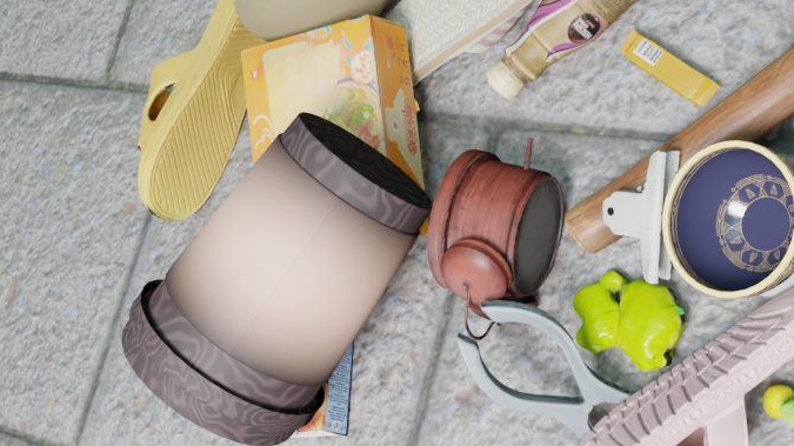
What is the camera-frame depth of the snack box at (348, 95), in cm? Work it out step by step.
Edges: (246, 103), (418, 103)
Real span across the line of sight ≈ 15.7 cm
Span in pixels = 418 − 246 = 172 px
Focal length ≈ 1080 px
Depth = focal length × real span ÷ span in pixels = 1080 × 15.7 ÷ 172 = 98.6 cm
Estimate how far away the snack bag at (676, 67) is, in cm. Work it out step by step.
Edges: (624, 40), (711, 98)
Real span across the line of sight ≈ 8.7 cm
Span in pixels = √((711 − 624)² + (98 − 40)²) = 105 px
Depth = focal length × real span ÷ span in pixels = 1080 × 8.7 ÷ 105 = 89.5 cm
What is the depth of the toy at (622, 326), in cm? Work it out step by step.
Edges: (573, 298), (680, 337)
Real span across the line of sight ≈ 8.9 cm
Span in pixels = √((680 − 573)² + (337 − 298)²) = 114 px
Depth = focal length × real span ÷ span in pixels = 1080 × 8.9 ÷ 114 = 84.3 cm
